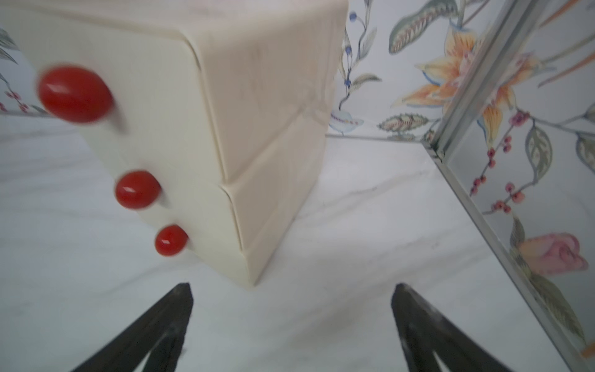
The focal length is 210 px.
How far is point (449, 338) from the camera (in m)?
0.064
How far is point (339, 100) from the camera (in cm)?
45.6
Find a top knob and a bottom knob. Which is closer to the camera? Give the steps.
Top knob: at (76, 93), depth ≈ 11.2 cm
Bottom knob: at (171, 240), depth ≈ 20.8 cm
Comparison: 11.2 < 20.8
Closer: top knob
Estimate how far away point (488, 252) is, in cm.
26.7
